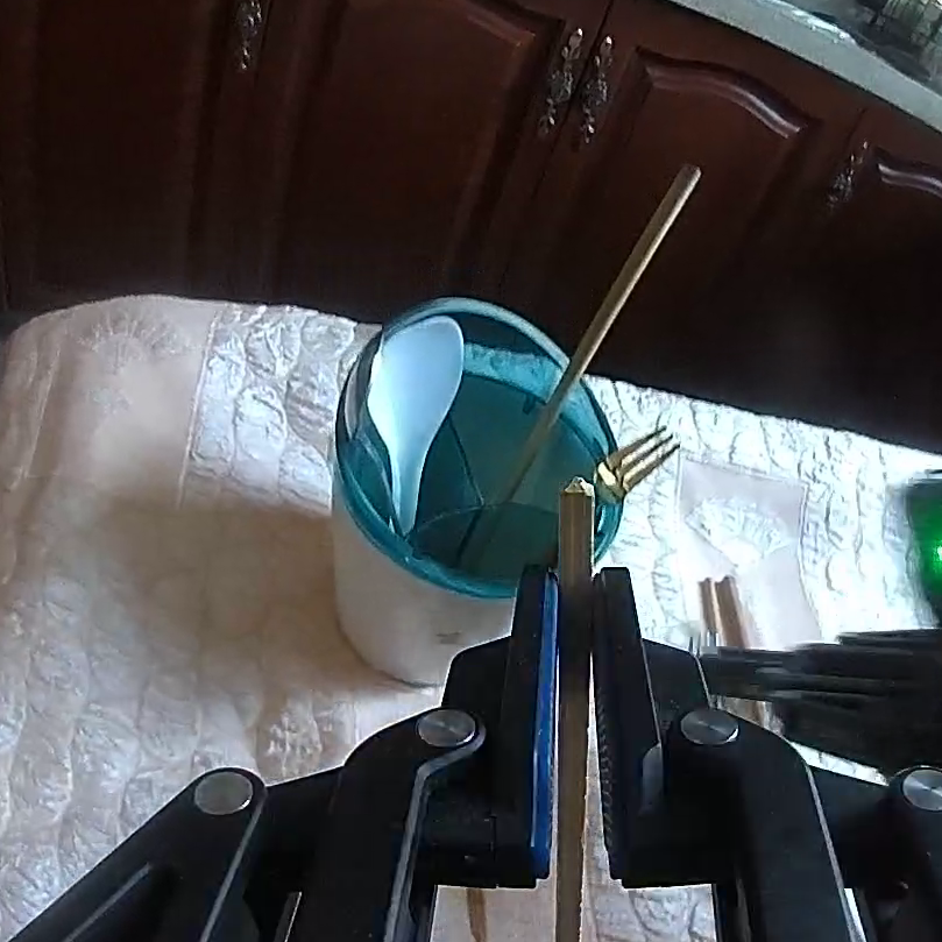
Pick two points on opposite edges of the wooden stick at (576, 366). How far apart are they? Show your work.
True size ~ 16.7 cm
Opposite edges: (495, 506), (694, 165)
Size in pixels = sqrt((694 - 495)**2 + (506 - 165)**2) = 395 px
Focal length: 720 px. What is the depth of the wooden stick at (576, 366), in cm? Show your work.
Depth = focal length * true size / size in pixels = 720 * 16.7 / 395 = 30.4 cm
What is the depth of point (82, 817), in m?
0.205
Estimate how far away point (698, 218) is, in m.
0.976
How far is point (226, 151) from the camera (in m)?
0.804
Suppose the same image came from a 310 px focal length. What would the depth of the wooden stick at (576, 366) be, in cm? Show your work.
Depth = focal length * true size / size in pixels = 310 * 16.7 / 395 = 13.1 cm
